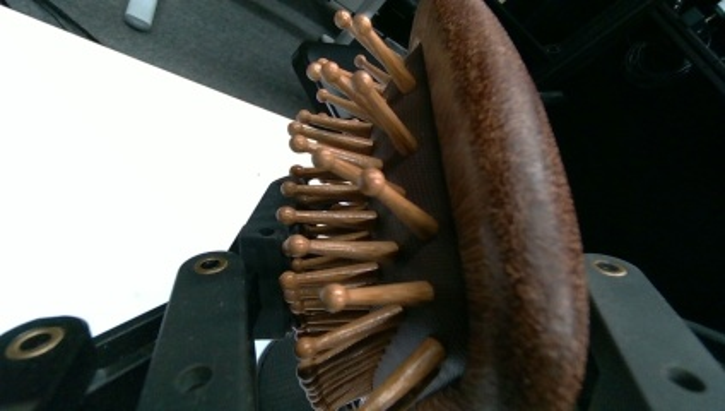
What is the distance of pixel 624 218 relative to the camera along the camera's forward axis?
1004mm

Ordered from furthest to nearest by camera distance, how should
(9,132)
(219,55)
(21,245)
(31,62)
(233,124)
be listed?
(219,55) > (233,124) > (31,62) > (9,132) > (21,245)

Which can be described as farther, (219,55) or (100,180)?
(219,55)

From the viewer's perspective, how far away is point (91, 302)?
19.7 centimetres

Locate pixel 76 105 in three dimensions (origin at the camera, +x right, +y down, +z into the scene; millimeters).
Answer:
(-203, -71, 261)

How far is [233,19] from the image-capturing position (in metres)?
1.47

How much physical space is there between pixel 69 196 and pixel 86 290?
5.8 cm

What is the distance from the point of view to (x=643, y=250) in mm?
968

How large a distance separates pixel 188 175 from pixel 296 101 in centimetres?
128.0

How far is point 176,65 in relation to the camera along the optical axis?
1191mm

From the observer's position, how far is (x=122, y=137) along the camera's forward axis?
251mm

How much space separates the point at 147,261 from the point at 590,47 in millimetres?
1213

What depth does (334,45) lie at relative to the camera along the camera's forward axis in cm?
92.6

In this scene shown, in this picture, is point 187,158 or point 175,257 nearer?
point 175,257

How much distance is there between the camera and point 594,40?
1020mm

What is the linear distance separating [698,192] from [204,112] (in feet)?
3.67

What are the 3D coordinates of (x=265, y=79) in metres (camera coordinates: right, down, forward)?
(-0.372, -0.486, 1.427)

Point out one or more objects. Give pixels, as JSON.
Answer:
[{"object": "wooden hairbrush", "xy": [479, 213]}]
